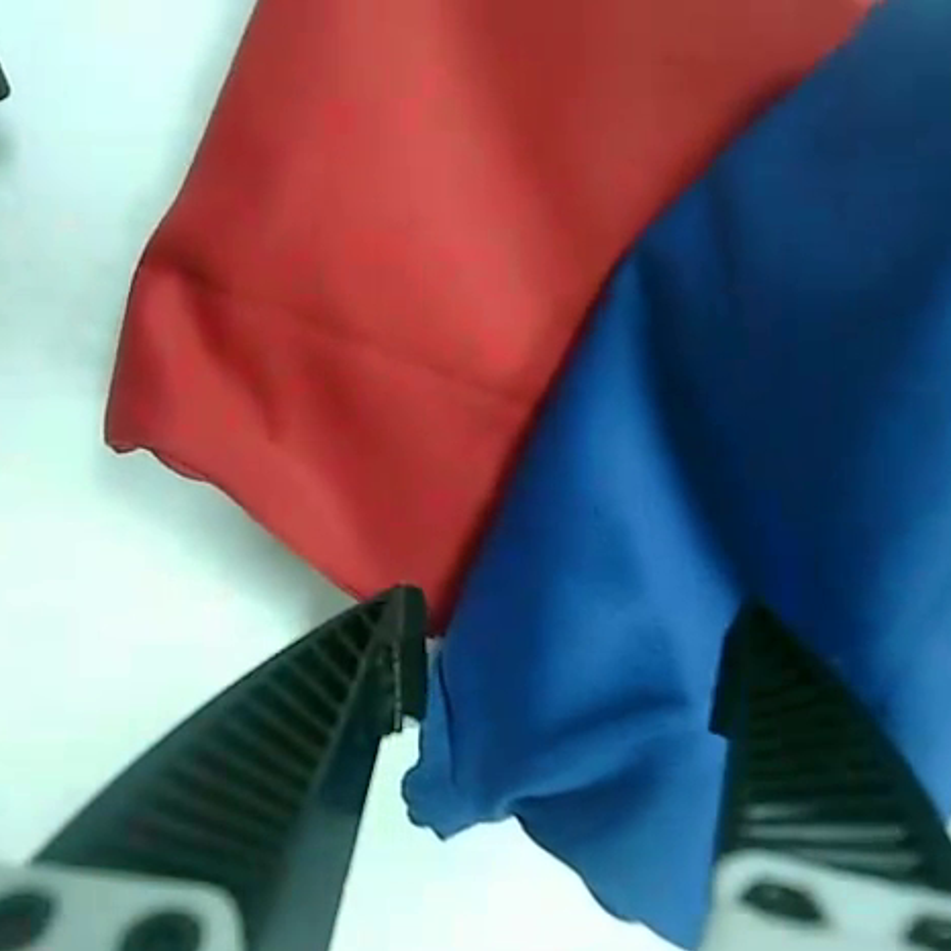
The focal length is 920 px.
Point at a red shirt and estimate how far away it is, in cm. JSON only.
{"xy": [417, 245], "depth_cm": 16.1}
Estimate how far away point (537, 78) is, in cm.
15.9
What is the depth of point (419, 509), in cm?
16.9
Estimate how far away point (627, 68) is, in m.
0.157
